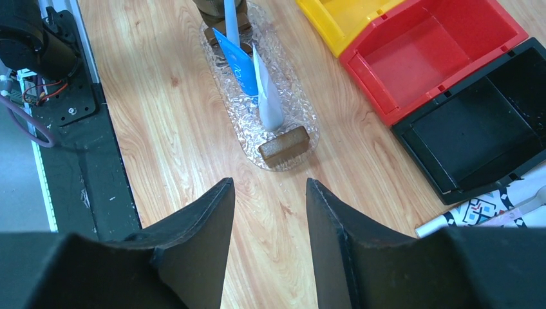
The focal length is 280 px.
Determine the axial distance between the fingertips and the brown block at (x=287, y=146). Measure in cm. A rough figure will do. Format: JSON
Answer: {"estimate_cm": 13}
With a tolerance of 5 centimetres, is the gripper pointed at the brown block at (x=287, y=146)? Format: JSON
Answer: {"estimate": false}
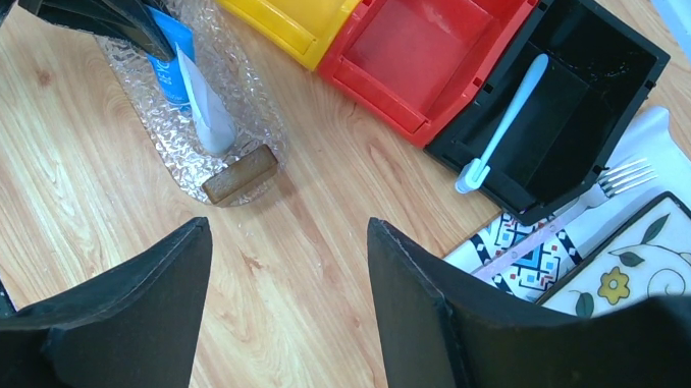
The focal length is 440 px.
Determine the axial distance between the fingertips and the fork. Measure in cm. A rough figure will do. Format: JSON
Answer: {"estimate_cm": 20}
